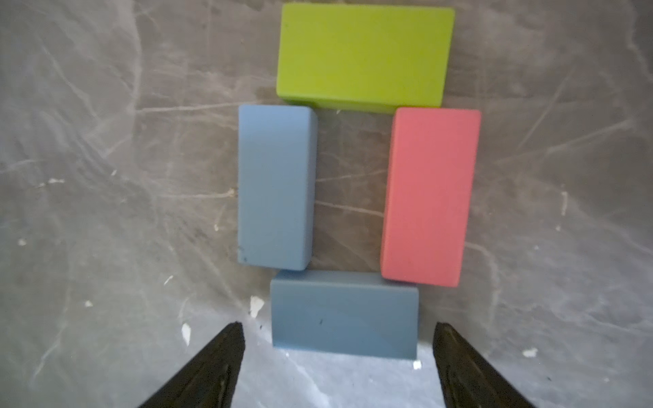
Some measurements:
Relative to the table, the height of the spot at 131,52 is 0 inches.
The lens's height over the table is 4 inches.
